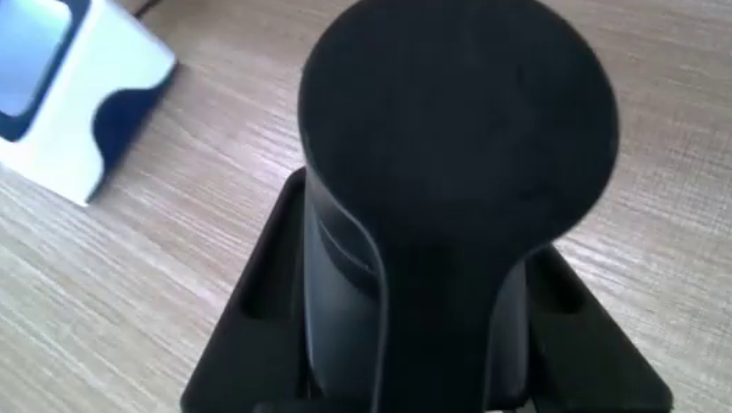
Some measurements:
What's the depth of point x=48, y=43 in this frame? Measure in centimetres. 23.1
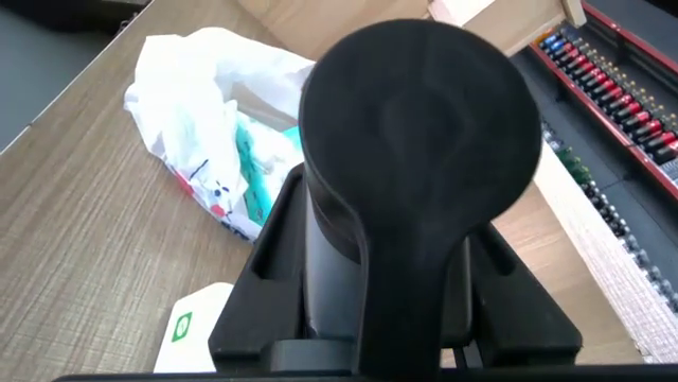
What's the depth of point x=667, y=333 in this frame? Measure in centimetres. 20.3
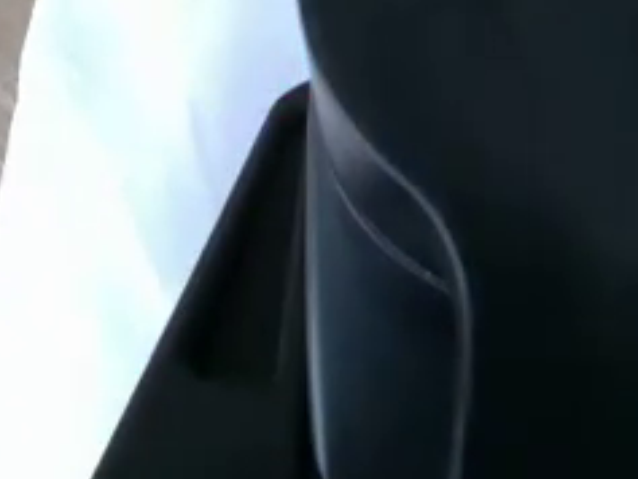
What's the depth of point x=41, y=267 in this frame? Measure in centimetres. 16.9
